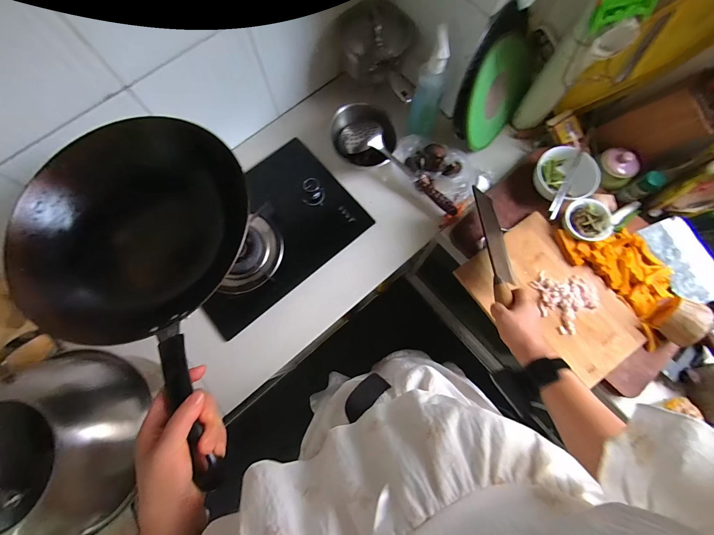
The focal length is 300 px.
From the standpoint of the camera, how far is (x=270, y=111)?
0.768 metres

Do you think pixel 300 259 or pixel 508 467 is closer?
pixel 508 467

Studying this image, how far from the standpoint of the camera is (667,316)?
1.919 feet

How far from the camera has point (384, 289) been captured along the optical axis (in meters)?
1.408

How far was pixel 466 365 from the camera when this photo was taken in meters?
1.320

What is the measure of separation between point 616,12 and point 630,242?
43.3 cm

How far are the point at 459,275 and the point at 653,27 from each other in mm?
594

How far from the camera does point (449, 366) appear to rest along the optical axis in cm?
84.5

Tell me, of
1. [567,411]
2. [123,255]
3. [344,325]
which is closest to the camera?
[567,411]

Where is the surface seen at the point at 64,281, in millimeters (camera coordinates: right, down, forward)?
(-386, 18, 399)

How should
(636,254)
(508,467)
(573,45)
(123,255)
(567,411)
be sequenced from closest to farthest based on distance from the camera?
(508,467) → (567,411) → (123,255) → (573,45) → (636,254)

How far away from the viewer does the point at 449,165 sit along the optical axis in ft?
2.372

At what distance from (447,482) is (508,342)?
31.4 cm

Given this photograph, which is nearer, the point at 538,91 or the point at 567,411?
the point at 567,411

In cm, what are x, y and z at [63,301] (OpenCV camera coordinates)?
(-38.2, 4.4, 39.2)

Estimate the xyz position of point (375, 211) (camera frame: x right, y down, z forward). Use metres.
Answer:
(0.045, -0.138, 0.738)

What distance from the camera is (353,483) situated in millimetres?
238

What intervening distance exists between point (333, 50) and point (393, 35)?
5.70 inches

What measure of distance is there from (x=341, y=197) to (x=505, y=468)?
652 mm

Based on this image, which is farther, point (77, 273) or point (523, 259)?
point (523, 259)

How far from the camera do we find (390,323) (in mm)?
1425

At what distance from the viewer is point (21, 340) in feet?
1.680

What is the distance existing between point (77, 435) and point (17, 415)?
12.4cm
